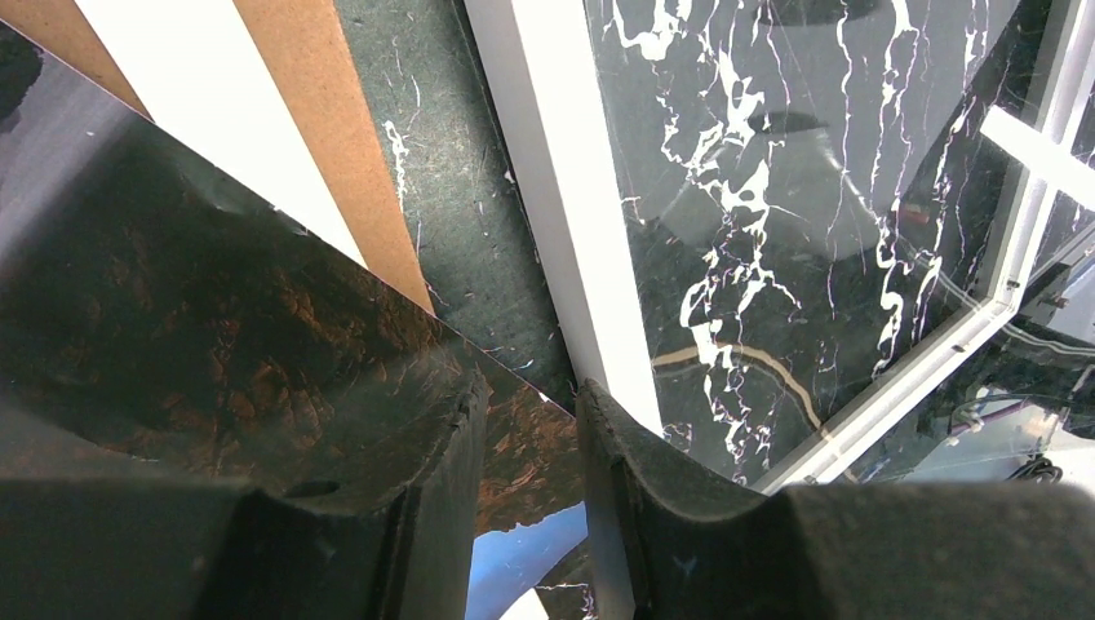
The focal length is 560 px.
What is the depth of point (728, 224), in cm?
23.0
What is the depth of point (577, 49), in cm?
14.4
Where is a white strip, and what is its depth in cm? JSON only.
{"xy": [180, 45], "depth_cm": 11.2}
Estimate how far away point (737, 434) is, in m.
0.306
